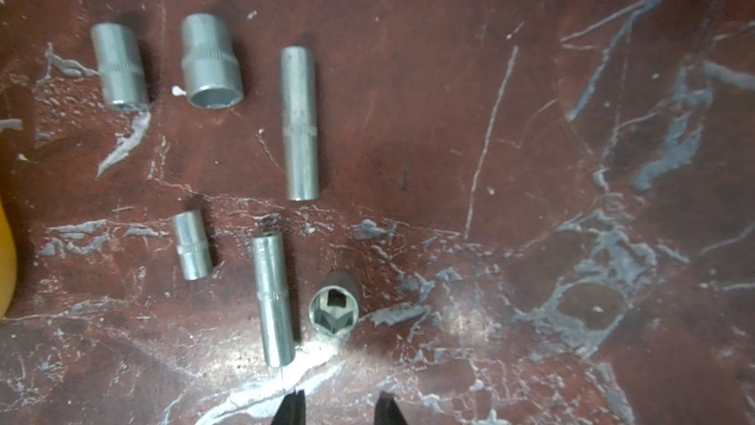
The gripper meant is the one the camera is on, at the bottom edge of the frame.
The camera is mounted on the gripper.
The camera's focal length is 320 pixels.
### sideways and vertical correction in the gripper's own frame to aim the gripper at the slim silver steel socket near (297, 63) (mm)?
left by 14, up by 86

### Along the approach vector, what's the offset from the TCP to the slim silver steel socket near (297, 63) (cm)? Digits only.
5.3

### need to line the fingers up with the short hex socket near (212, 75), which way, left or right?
left

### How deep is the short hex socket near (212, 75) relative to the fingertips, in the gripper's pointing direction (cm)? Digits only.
4.8

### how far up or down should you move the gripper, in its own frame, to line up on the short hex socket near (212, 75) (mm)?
up by 83

